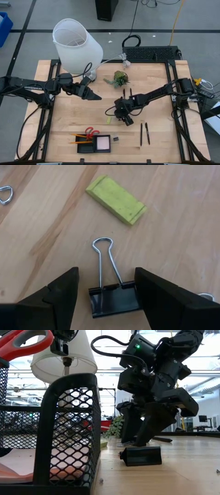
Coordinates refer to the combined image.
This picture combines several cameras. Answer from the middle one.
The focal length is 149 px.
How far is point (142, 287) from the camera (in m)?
0.093
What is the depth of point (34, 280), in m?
0.110
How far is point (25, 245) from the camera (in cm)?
11.3
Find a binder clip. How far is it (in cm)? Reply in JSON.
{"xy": [111, 296], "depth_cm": 10.2}
